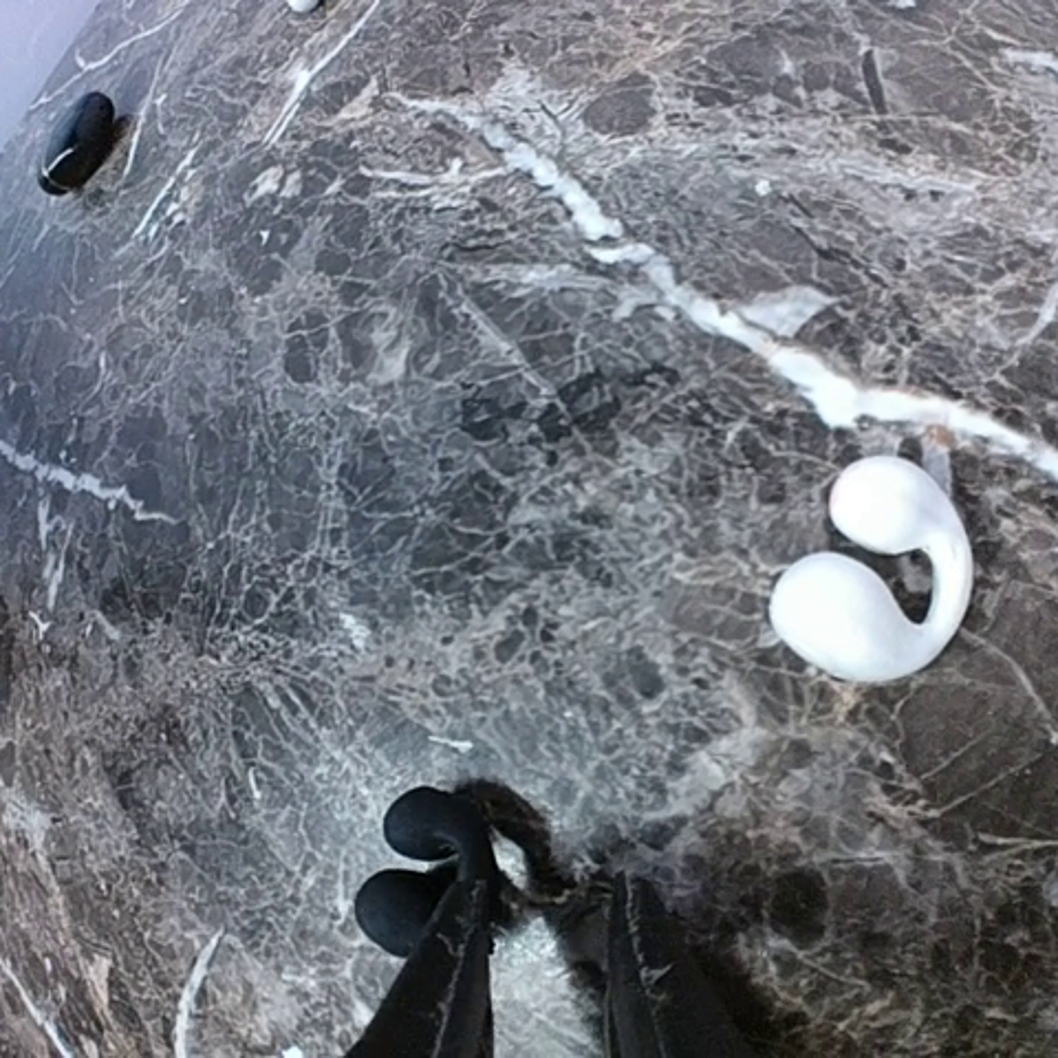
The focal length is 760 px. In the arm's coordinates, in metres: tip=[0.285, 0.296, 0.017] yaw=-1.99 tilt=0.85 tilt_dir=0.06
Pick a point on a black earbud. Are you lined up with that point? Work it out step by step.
Black earbud: pixel (402, 911)
Going straight down, the gripper lands at: (548, 914)
Offset right in the picture ≈ -0.025 m
Offset up in the picture ≈ -0.002 m
Picture right, in the arm's axes = (cos(yaw), sin(yaw)) = (cos(-1.99), sin(-1.99)) = (-0.407, -0.913)
Picture up, in the arm's axes = (-sin(yaw), cos(yaw)) = (0.913, -0.407)
Move = offset right × picture right + offset up × picture up = -0.025 × (-0.407, -0.913) + (-0.002) × (0.913, -0.407) = (0.008, 0.024) m
Target = tip + move = (0.285, 0.296) + (0.008, 0.024) = (0.293, 0.320) m
Distance to move = √(0.008² + 0.024²) = 0.025 m
Lined up (within 0.02 m)? 0.025 ≥ 0.02, so no
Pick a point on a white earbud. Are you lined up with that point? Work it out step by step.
White earbud: pixel (869, 580)
Going straight down, the gripper lands at: (548, 914)
Offset right in the picture ≈ 0.044 m
Offset up in the picture ≈ 0.041 m
Picture right, in the arm's axes = (cos(yaw), sin(yaw)) = (cos(-1.99), sin(-1.99)) = (-0.407, -0.913)
Picture up, in the arm's axes = (-sin(yaw), cos(yaw)) = (0.913, -0.407)
Move = offset right × picture right + offset up × picture up = 0.044 × (-0.407, -0.913) + 0.041 × (0.913, -0.407) = (0.020, -0.057) m
Target = tip + move = (0.285, 0.296) + (0.020, -0.057) = (0.305, 0.239) m
Distance to move = √(0.020² + (-0.057)²) = 0.060 m
Lined up (within 0.02 m)? 0.060 ≥ 0.02, so no
